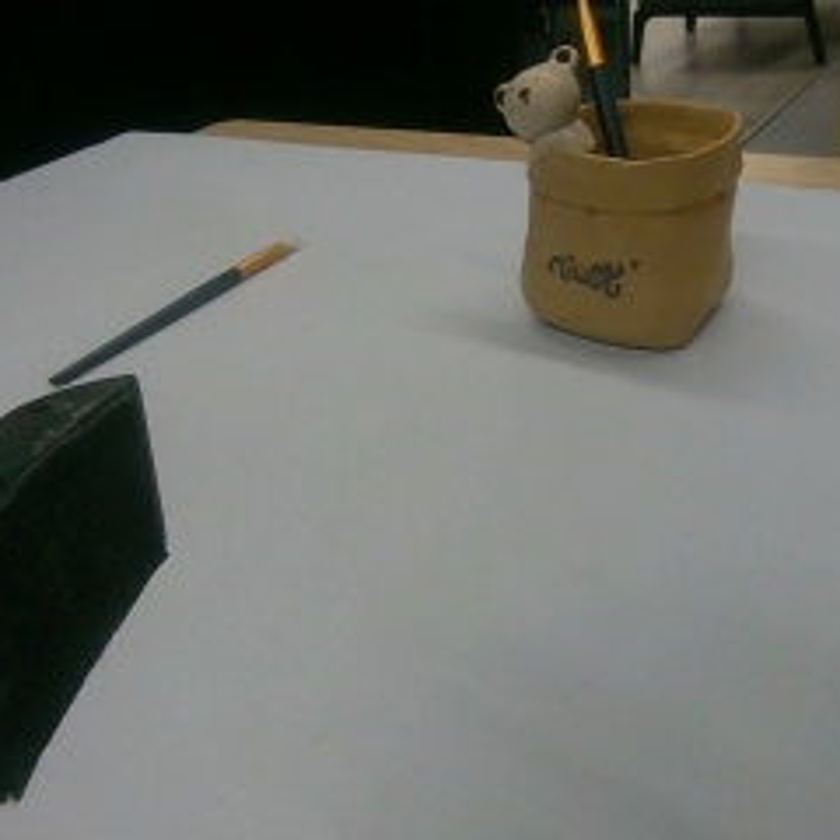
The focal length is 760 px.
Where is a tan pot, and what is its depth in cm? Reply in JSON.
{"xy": [624, 281], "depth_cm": 28.3}
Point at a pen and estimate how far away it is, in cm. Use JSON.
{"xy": [274, 253], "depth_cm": 41.7}
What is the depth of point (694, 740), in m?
0.169
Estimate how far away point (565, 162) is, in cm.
27.1
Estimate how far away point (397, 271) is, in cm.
39.0
